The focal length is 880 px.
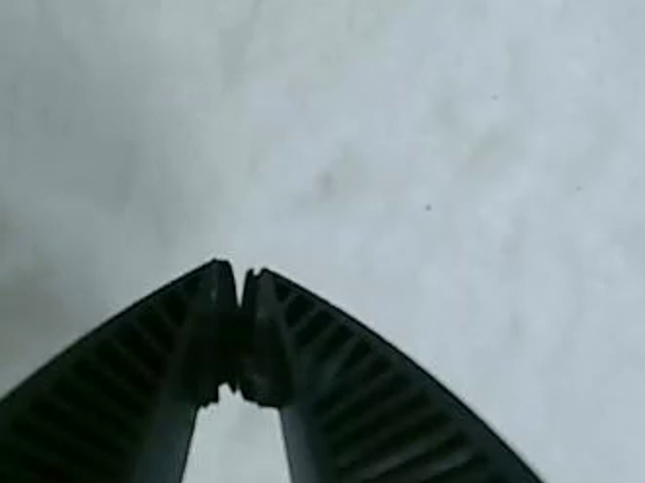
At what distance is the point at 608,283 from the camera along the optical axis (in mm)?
208

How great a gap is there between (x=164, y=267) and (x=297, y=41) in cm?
5.1

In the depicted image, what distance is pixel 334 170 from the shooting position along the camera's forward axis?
0.17 m

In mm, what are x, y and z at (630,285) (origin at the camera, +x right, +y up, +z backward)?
(73, -10, -211)

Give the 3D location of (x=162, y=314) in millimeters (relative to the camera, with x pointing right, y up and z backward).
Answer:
(-22, -10, -120)

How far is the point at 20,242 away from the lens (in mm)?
150

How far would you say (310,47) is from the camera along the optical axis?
17.1 centimetres

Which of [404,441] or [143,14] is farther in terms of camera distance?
[143,14]

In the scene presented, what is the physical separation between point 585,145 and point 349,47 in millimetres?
63

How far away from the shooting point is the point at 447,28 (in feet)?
0.60

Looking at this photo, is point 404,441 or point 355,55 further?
point 355,55

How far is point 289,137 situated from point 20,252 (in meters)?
0.05

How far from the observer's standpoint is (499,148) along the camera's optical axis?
0.19 meters

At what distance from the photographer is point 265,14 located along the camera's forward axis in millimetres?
166

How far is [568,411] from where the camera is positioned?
0.676 feet

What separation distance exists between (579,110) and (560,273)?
0.123 feet

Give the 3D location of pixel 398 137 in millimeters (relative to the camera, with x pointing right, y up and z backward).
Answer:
(16, 21, -180)

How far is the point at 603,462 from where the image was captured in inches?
8.34

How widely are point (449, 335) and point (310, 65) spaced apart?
0.07 metres
